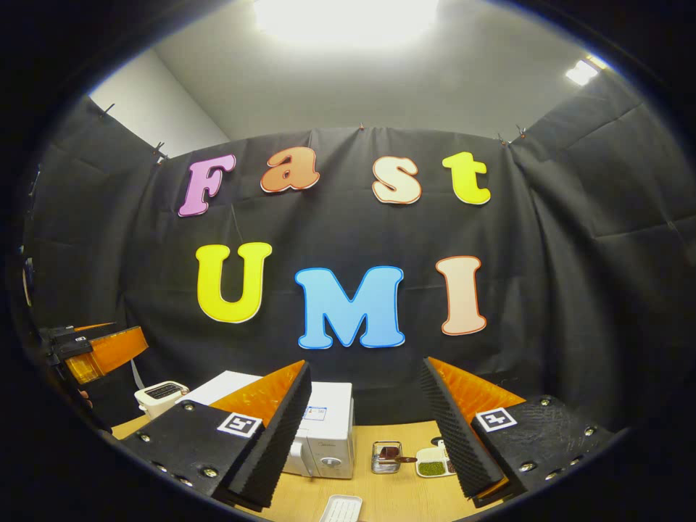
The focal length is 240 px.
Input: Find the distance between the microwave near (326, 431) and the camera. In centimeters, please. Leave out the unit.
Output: 33.3
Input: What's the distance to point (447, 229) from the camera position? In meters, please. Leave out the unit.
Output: 0.739
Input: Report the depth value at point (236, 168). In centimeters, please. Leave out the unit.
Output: 79.0
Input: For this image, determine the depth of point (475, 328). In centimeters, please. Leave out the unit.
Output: 66.1
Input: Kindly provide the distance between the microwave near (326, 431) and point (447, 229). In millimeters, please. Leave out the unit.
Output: 752
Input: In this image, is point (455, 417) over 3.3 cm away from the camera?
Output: Yes.
